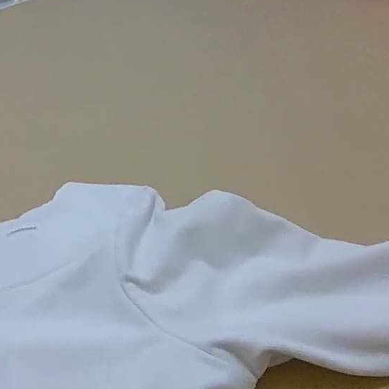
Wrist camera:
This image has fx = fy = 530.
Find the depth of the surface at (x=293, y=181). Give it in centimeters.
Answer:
44.0 cm
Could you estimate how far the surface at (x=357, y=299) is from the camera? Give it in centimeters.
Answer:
30.5 cm
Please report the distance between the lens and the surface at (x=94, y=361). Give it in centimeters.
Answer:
27.7 cm
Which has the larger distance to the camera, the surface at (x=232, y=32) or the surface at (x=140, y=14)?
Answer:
the surface at (x=140, y=14)
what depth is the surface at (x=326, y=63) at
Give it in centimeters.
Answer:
66.2 cm
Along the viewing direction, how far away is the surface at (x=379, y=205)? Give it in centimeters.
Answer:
39.7 cm
